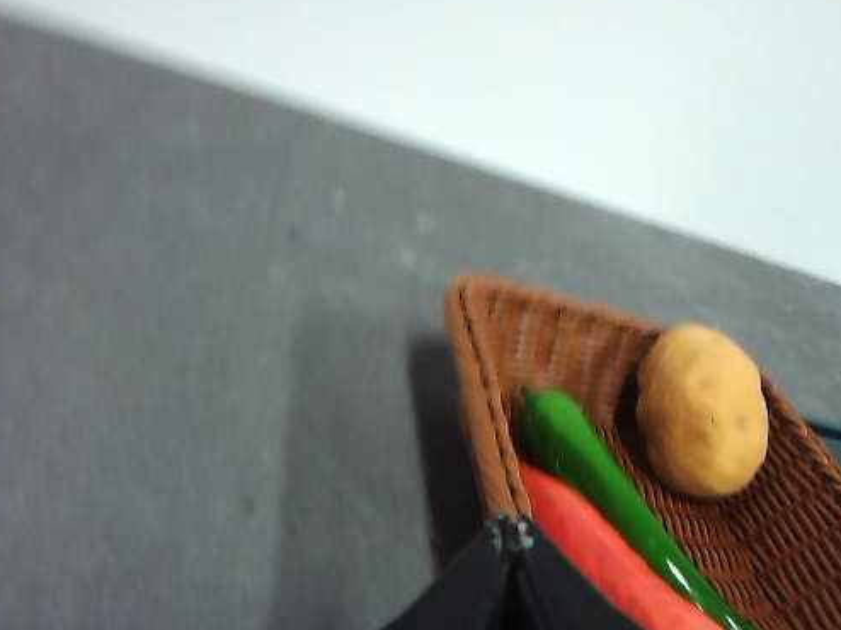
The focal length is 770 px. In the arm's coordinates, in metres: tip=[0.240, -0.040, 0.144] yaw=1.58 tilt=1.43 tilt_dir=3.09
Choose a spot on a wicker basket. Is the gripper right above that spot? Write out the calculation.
Wicker basket: pixel (806, 557)
Spot straight below the gripper: below the picture
Offset right in the picture ≈ 0.183 m
Offset up in the picture ≈ 0.180 m
Picture right, in the arm's axes = (cos(yaw), sin(yaw)) = (cos(1.58), sin(1.58)) = (-0.009, 1.000)
Picture up, in the arm's axes = (-sin(yaw), cos(yaw)) = (-1.000, -0.009)
Move = offset right × picture right + offset up × picture up = 0.183 × (-0.009, 1.000) + 0.180 × (-1.000, -0.009) = (-0.182, 0.181) m
Goal = tip + move = (0.240, -0.040) + (-0.182, 0.181) = (0.058, 0.141) m
Distance to move = √((-0.182)² + 0.181²) = 0.257 m
Lined up (within 0.02 m)? 0.257 ≥ 0.02, so no
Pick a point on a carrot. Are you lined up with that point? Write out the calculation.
Carrot: pixel (635, 579)
Spot straight below the gripper: below the picture
Offset right in the picture ≈ 0.082 m
Offset up in the picture ≈ 0.118 m
Picture right, in the arm's axes = (cos(yaw), sin(yaw)) = (cos(1.58), sin(1.58)) = (-0.009, 1.000)
Picture up, in the arm's axes = (-sin(yaw), cos(yaw)) = (-1.000, -0.009)
Move = offset right × picture right + offset up × picture up = 0.082 × (-0.009, 1.000) + 0.118 × (-1.000, -0.009) = (-0.119, 0.081) m
Goal = tip + move = (0.240, -0.040) + (-0.119, 0.081) = (0.121, 0.041) m
Distance to move = √((-0.119)² + 0.081²) = 0.144 m
Lined up (within 0.02 m)? 0.144 ≥ 0.02, so no
